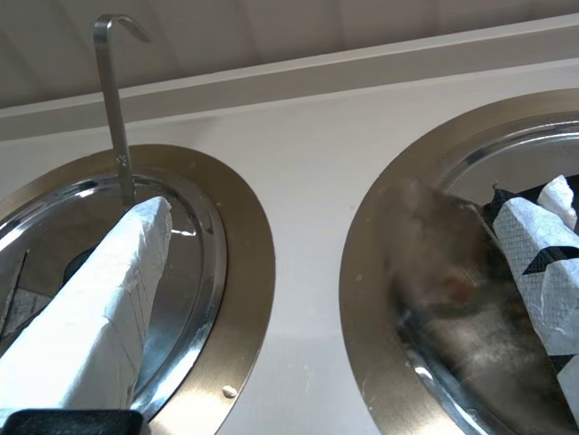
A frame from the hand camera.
Roughly how far is the spot at pixel column 445, row 410 from the steel lid at column 463, row 326 in the actual scene?
a) 0.03 m
b) 0.05 m
b
The steel lid at column 463, row 326 and the spot at pixel column 294, row 136: which is further from the camera?
a) the spot at pixel column 294, row 136
b) the steel lid at column 463, row 326
a
Find the depth of the spot at pixel column 501, row 306.
a) 0.32 m
b) 0.22 m
b
Which is the more faraway one, the spot at pixel column 338, row 333 or the spot at pixel column 303, row 189?
a) the spot at pixel column 303, row 189
b) the spot at pixel column 338, row 333
a
the depth at the spot at pixel column 308, row 384?
a) 0.90 m
b) 0.22 m
c) 0.56 m
d) 0.35 m
b
the spot at pixel column 84, row 365 or the spot at pixel column 445, row 410 nearer to camera
a) the spot at pixel column 84, row 365
b) the spot at pixel column 445, row 410
a
How far apart are the spot at pixel column 84, row 365 and the spot at pixel column 308, row 384 in real space, point to point?
a) 0.10 m
b) 0.17 m
c) 0.48 m
d) 0.29 m
b
